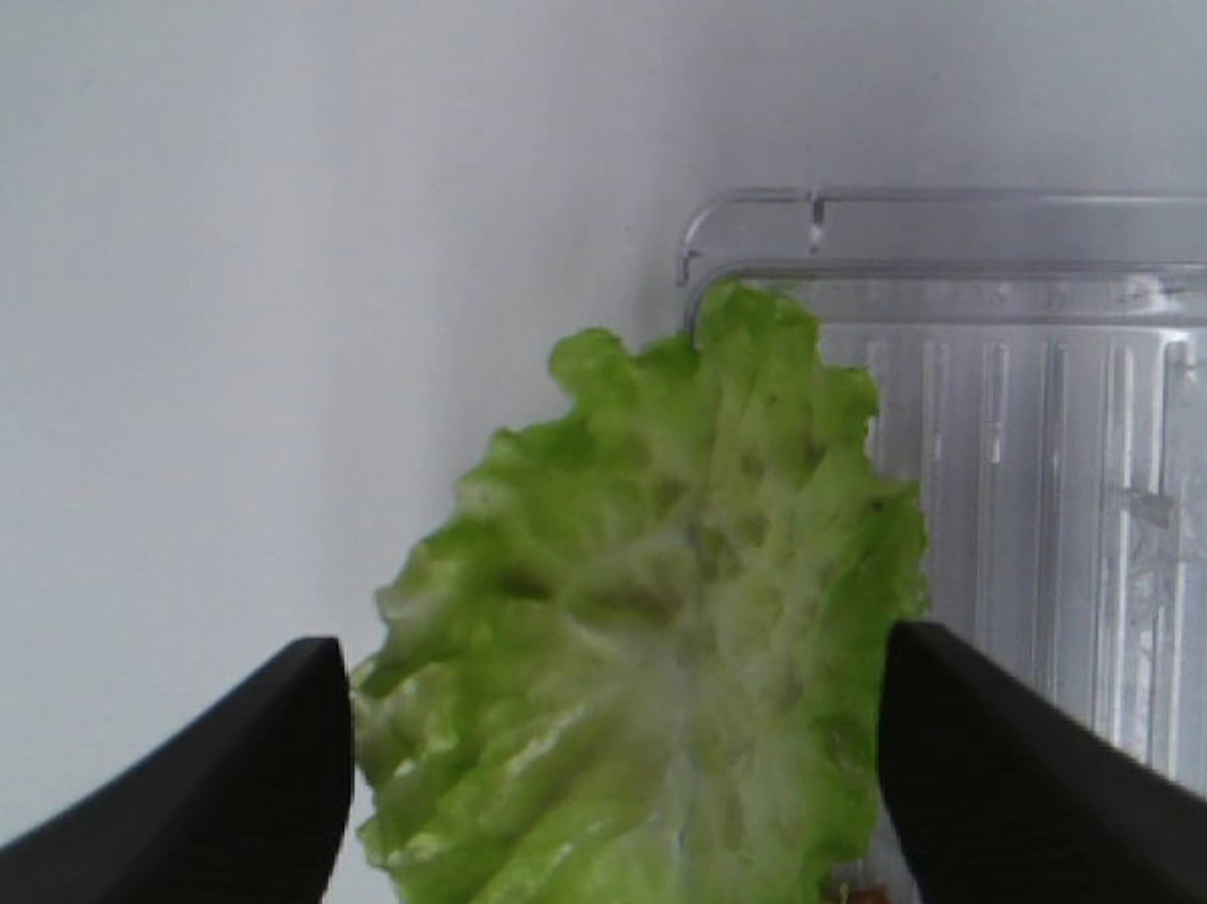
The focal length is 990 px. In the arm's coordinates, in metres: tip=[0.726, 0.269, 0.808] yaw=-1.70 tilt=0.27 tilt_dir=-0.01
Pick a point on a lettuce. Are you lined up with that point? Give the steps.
Lettuce: at (615, 703)
Spot straight below the gripper: (609, 665)
Offset right in the image: about 0.001 m
Offset up in the image: about -0.006 m
Image right, in the arm's axes = (cos(yaw), sin(yaw)) = (cos(-1.70), sin(-1.70)) = (-0.129, -0.992)
Image up, in the arm's axes = (-sin(yaw), cos(yaw)) = (0.992, -0.129)
Move = offset right * image right + offset up * image up = 0.001 * (-0.129, -0.992) + (-0.006) * (0.992, -0.129) = (-0.006, 0.000) m
Goal = tip + move = (0.726, 0.269) + (-0.006, 0.000) = (0.720, 0.269) m
Distance to move = sqrt((-0.006)^2 + 0.000^2) = 0.006 m
Lined up (within 0.02 m)? 0.006 < 0.02, so yes
